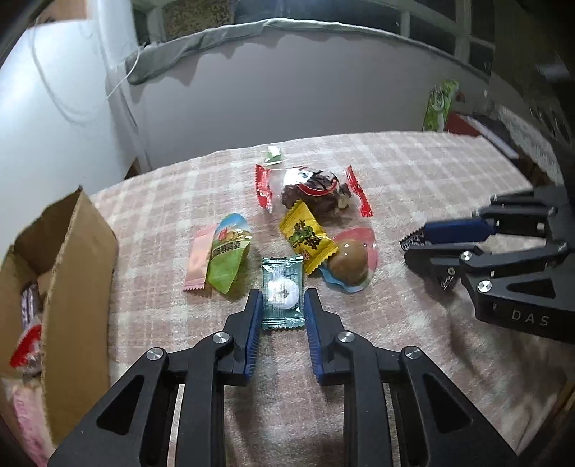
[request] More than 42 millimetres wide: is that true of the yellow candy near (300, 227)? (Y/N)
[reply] N
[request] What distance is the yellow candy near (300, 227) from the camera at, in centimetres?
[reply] 14.6 centimetres
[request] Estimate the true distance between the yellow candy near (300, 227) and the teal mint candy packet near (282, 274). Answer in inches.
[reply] 1.3 inches
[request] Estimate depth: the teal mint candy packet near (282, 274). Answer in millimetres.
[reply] 134 millimetres
